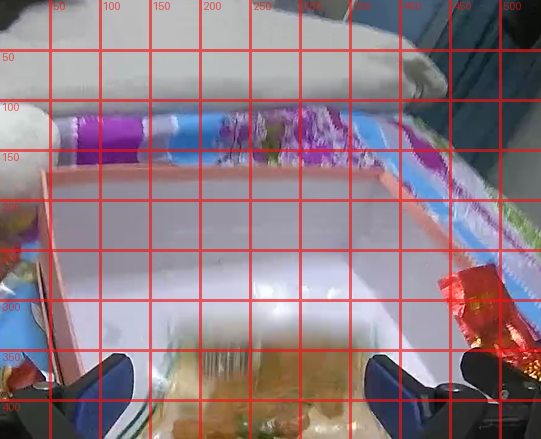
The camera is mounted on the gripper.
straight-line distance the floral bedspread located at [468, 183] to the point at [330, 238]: 0.491 m
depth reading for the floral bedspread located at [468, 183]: 0.849 m
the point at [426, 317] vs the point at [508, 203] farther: The point at [508, 203]
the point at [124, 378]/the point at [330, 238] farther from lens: The point at [330, 238]
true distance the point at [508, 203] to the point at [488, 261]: 0.295 m
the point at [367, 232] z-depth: 0.486 m
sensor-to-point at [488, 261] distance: 0.639 m
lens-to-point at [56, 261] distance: 0.235 m
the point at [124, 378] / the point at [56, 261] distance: 0.140 m
